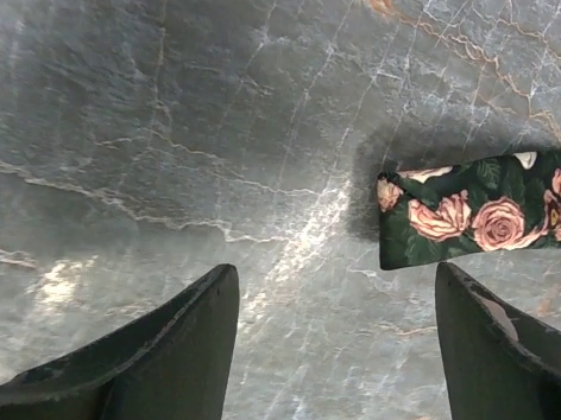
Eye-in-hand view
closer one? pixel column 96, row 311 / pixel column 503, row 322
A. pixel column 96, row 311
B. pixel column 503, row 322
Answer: B
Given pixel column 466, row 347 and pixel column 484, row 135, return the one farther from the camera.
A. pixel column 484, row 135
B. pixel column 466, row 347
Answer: A
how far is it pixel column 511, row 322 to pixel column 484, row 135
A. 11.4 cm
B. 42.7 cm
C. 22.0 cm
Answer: A
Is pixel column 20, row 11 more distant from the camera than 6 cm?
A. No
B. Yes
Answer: B
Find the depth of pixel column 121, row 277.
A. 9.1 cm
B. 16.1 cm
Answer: B
